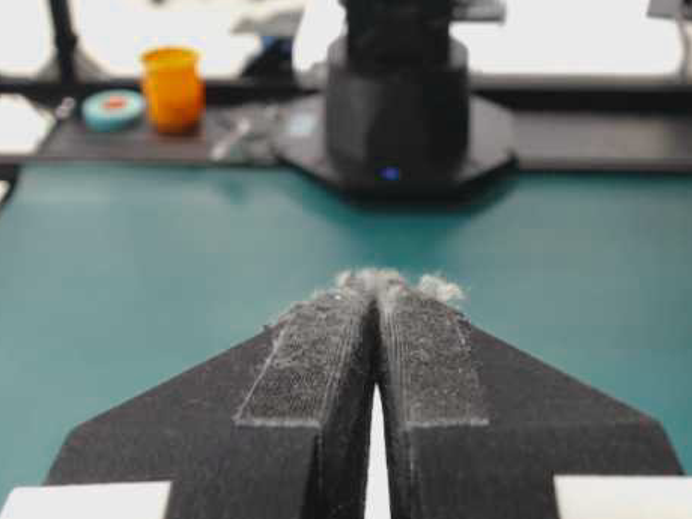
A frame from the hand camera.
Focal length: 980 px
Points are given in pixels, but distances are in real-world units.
The distance separating pixel (247, 328) and pixel (200, 178) is roughly 22.3 centimeters.
Between pixel (603, 324) and pixel (367, 3), the distance is 28.7 centimeters.
In the depth comparison of pixel (200, 354) and pixel (367, 3), the closer one is pixel (200, 354).
A straight line from pixel (239, 57) to pixel (200, 354) would be 54.9 centimeters long.
